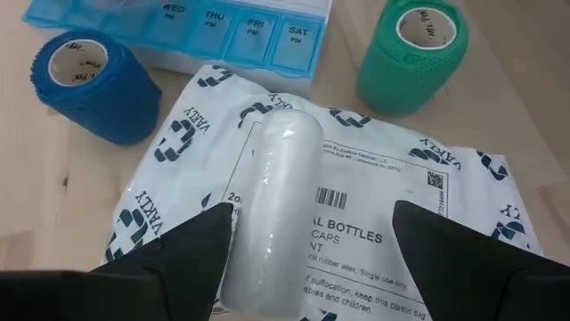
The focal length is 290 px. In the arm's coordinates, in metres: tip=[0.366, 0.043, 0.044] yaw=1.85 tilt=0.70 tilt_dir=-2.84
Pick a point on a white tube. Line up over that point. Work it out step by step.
White tube: pixel (271, 205)
Going straight down, the gripper lands at: (313, 211)
Offset right in the image ~ -0.016 m
Offset up in the image ~ 0.000 m
Image right, in the arm's axes = (cos(yaw), sin(yaw)) = (cos(1.85), sin(1.85)) = (-0.276, 0.961)
Image up, in the arm's axes = (-sin(yaw), cos(yaw)) = (-0.961, -0.276)
Move = offset right * image right + offset up * image up = -0.016 * (-0.276, 0.961) + 0.000 * (-0.961, -0.276) = (0.004, -0.015) m
Goal = tip + move = (0.366, 0.043) + (0.004, -0.015) = (0.370, 0.028) m
Length of the move = sqrt(0.004**2 + (-0.015)**2) = 0.016 m
Lined up before the move (within 0.02 m)? 0.016 < 0.02, so yes
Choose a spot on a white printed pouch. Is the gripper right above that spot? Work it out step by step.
White printed pouch: pixel (357, 222)
Going straight down, the gripper lands at: (313, 211)
Offset right in the image ~ 0.019 m
Offset up in the image ~ -0.002 m
Image right, in the arm's axes = (cos(yaw), sin(yaw)) = (cos(1.85), sin(1.85)) = (-0.276, 0.961)
Image up, in the arm's axes = (-sin(yaw), cos(yaw)) = (-0.961, -0.276)
Move = offset right * image right + offset up * image up = 0.019 * (-0.276, 0.961) + (-0.002) * (-0.961, -0.276) = (-0.003, 0.019) m
Goal = tip + move = (0.366, 0.043) + (-0.003, 0.019) = (0.363, 0.062) m
Length of the move = sqrt((-0.003)**2 + 0.019**2) = 0.019 m
Lined up (within 0.02 m)? 0.019 < 0.02, so yes
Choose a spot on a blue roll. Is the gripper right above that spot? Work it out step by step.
Blue roll: pixel (89, 85)
Going straight down, the gripper lands at: (313, 211)
Offset right in the image ~ -0.105 m
Offset up in the image ~ 0.061 m
Image right, in the arm's axes = (cos(yaw), sin(yaw)) = (cos(1.85), sin(1.85)) = (-0.276, 0.961)
Image up, in the arm's axes = (-sin(yaw), cos(yaw)) = (-0.961, -0.276)
Move = offset right * image right + offset up * image up = -0.105 * (-0.276, 0.961) + 0.061 * (-0.961, -0.276) = (-0.030, -0.118) m
Goal = tip + move = (0.366, 0.043) + (-0.030, -0.118) = (0.336, -0.075) m
Length of the move = sqrt((-0.030)**2 + (-0.118)**2) = 0.122 m
Lined up (within 0.02 m)? 0.122 >= 0.02, so no
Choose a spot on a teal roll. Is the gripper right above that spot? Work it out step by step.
Teal roll: pixel (414, 53)
Going straight down, the gripper lands at: (313, 211)
Offset right in the image ~ 0.051 m
Offset up in the image ~ 0.078 m
Image right, in the arm's axes = (cos(yaw), sin(yaw)) = (cos(1.85), sin(1.85)) = (-0.276, 0.961)
Image up, in the arm's axes = (-sin(yaw), cos(yaw)) = (-0.961, -0.276)
Move = offset right * image right + offset up * image up = 0.051 * (-0.276, 0.961) + 0.078 * (-0.961, -0.276) = (-0.089, 0.027) m
Goal = tip + move = (0.366, 0.043) + (-0.089, 0.027) = (0.277, 0.070) m
Length of the move = sqrt((-0.089)**2 + 0.027**2) = 0.093 m
Lined up (within 0.02 m)? 0.093 >= 0.02, so no
